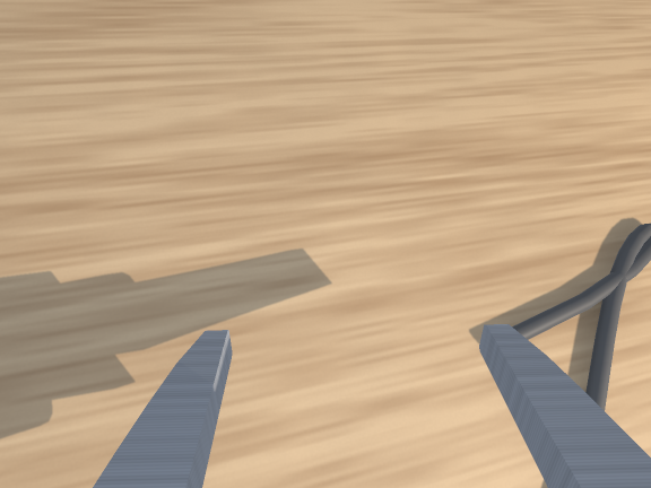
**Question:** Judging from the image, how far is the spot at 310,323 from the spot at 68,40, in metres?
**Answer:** 0.141 metres

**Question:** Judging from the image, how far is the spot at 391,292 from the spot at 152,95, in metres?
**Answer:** 0.114 metres

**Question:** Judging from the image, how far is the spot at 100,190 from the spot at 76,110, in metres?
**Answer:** 0.034 metres

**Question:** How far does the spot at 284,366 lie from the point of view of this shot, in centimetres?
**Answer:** 12.4 centimetres

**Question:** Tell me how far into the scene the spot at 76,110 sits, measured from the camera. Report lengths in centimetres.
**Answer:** 14.3 centimetres

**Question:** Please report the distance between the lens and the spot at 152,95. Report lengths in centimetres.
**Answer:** 15.1 centimetres

